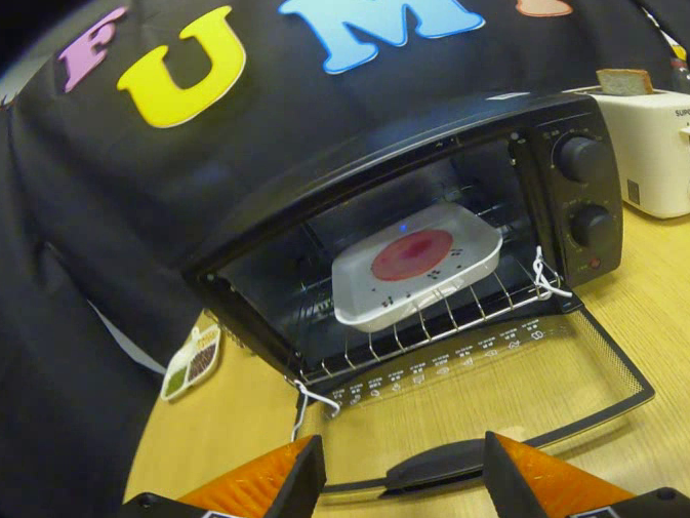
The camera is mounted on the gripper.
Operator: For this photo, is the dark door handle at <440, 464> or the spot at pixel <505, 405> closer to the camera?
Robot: The dark door handle at <440, 464>.
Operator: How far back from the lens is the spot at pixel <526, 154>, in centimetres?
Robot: About 18.7 centimetres.
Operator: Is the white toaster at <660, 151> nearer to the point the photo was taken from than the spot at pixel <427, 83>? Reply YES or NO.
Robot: YES.
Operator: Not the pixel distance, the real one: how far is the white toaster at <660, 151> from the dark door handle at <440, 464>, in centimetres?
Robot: About 36.8 centimetres.
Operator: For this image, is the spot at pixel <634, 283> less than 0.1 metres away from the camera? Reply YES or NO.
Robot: NO.
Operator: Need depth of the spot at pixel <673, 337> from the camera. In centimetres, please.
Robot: About 15.0 centimetres.
